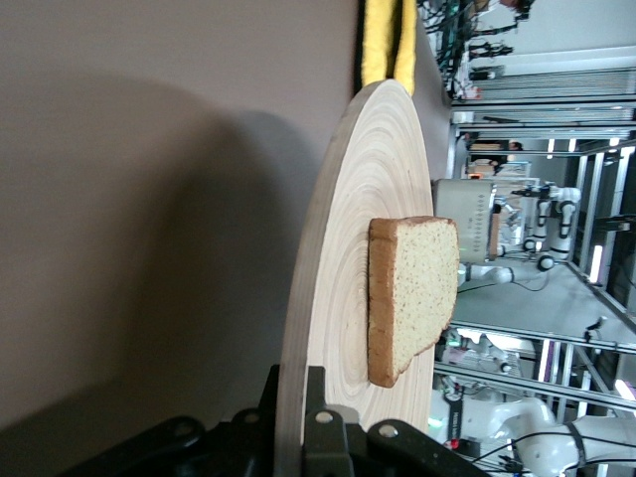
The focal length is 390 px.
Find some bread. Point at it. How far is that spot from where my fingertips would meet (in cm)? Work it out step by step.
Where the fingertips would meet: at (297, 388), depth: about 16.4 cm
Bread: at (413, 252), depth: about 25.8 cm
Forward = object depth - fingertip depth = 25.8 - 16.4 = 9.4 cm
Right of the fingertips: about 7.2 cm
Down from the fingertips: about -5.5 cm
Straight-line distance = sqrt(forward^2 + right^2 + down^2) = sqrt(9.4^2 + 7.2^2 + (-5.5)^2) = 13.1 cm
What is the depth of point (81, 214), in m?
0.134
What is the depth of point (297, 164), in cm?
29.3
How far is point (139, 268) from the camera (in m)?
0.160
